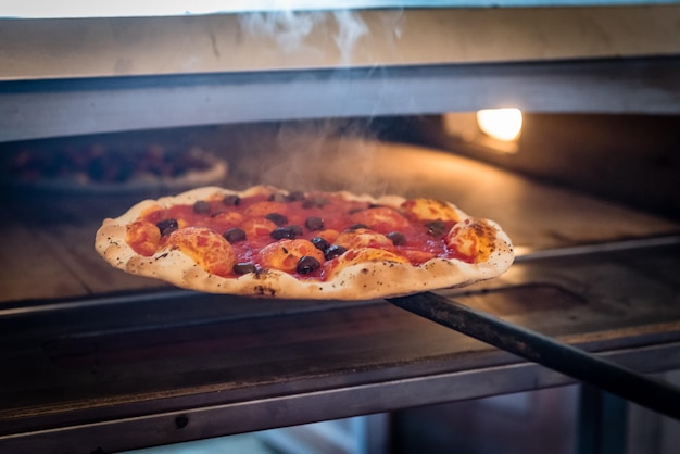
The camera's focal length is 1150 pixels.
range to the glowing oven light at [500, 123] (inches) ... 56.9
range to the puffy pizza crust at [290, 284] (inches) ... 32.0
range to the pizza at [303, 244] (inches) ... 33.8
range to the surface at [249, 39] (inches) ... 39.3
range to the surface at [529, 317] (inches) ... 39.3
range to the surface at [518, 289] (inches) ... 42.2
